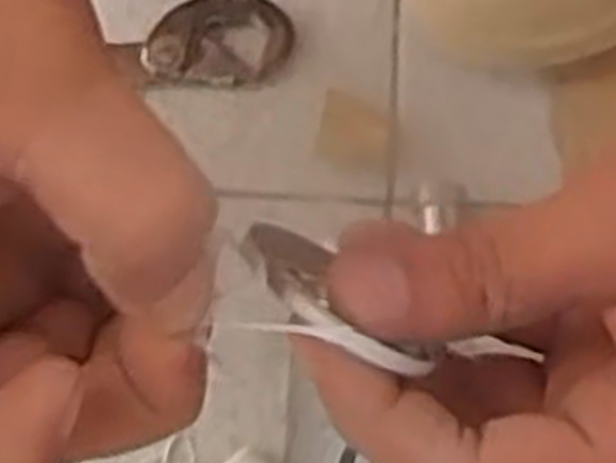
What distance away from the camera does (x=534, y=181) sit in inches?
18.10

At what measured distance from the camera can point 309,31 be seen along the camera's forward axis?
0.464m

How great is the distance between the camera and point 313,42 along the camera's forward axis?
1.520 ft

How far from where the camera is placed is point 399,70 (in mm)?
464

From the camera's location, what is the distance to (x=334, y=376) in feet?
0.780

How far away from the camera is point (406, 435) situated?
237mm

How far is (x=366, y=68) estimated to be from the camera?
0.463 meters

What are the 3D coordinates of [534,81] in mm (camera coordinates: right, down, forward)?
(85, -56, 468)

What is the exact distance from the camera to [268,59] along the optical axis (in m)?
0.456

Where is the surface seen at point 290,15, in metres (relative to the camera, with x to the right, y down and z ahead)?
(-0.006, -0.080, 0.465)

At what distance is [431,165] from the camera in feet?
1.487

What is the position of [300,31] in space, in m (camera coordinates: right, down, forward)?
(-0.002, -0.074, 0.463)
